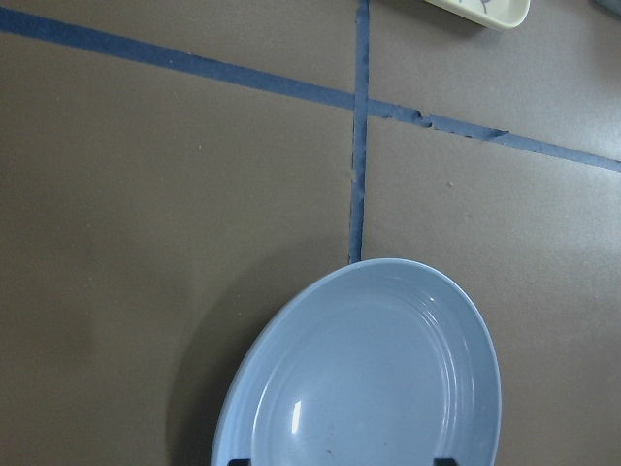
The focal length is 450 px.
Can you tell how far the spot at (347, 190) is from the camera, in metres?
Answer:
Maybe 0.270 metres.
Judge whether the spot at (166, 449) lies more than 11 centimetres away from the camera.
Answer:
yes
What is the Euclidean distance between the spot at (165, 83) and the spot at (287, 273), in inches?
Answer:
Around 4.5 inches.
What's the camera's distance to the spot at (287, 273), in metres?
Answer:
Depth: 0.250 metres.
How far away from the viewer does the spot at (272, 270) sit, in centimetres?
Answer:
24.5 centimetres or so.
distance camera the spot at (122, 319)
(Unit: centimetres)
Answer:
Depth: 20.7 centimetres.
